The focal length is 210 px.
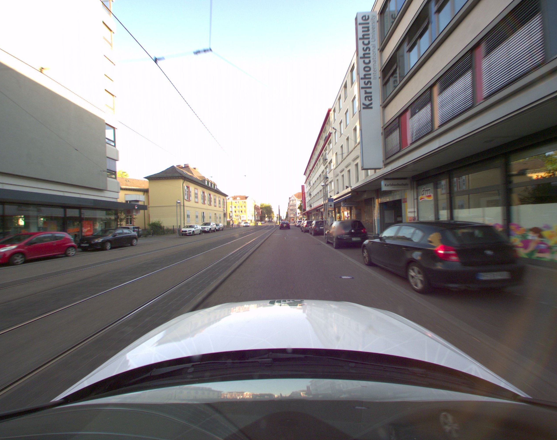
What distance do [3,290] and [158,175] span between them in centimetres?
3264

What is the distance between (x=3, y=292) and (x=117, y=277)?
6.96ft

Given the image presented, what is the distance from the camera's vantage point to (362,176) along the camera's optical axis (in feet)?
58.2

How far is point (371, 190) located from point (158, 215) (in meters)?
32.2

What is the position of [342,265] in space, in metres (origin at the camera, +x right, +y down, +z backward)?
(2.15, 1.50, -7.12)

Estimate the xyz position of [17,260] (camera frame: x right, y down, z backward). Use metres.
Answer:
(-11.90, 1.82, -10.04)

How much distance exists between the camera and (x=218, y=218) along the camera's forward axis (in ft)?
172

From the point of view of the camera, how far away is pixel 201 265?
7321mm

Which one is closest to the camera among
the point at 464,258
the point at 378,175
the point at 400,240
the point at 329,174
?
the point at 464,258

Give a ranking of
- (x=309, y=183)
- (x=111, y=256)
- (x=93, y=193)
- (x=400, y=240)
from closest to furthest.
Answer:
(x=400, y=240) < (x=111, y=256) < (x=93, y=193) < (x=309, y=183)

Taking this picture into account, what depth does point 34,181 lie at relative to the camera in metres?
14.7

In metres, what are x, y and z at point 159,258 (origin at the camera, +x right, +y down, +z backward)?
(-5.00, 1.61, -9.10)

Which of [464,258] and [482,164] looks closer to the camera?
[464,258]

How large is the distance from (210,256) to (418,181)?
1047 cm

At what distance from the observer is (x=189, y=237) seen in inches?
1030

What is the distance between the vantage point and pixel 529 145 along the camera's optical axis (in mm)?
5472

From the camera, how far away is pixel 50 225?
15799 millimetres

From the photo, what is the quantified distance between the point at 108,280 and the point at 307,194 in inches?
2393

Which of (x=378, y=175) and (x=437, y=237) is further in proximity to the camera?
(x=378, y=175)

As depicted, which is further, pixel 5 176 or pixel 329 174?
pixel 329 174

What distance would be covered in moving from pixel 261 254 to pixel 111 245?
1235 cm

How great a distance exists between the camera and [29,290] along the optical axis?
516 centimetres

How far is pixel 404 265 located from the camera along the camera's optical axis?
4708 millimetres
